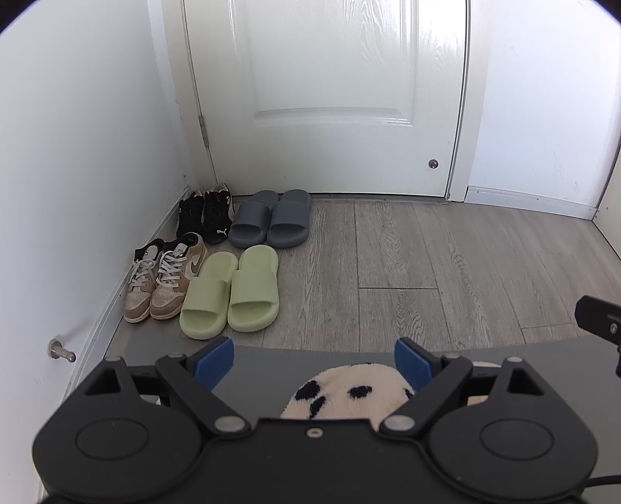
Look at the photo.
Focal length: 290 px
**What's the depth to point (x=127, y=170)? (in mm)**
588 mm

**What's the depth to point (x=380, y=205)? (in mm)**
874 mm

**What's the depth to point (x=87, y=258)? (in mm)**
482 mm

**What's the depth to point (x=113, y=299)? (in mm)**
562 mm

